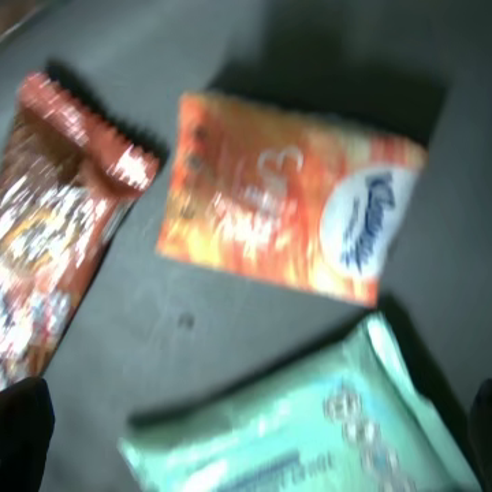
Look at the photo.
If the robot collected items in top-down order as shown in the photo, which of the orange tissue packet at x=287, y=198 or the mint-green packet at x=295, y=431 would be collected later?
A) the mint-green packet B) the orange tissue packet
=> A
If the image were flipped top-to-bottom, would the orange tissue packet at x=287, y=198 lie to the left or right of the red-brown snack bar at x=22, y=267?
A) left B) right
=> B
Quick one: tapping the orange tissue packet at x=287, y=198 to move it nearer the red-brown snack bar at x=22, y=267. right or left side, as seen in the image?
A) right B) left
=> A
